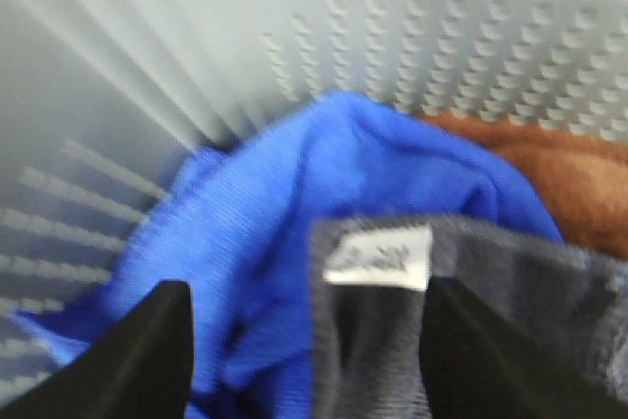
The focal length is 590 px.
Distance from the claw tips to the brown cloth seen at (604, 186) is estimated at 123 millimeters.
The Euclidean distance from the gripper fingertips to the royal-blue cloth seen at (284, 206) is 65 millimeters.
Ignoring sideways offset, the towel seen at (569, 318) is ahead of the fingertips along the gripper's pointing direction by 25 millimeters.
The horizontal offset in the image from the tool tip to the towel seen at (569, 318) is 68 millimeters right.
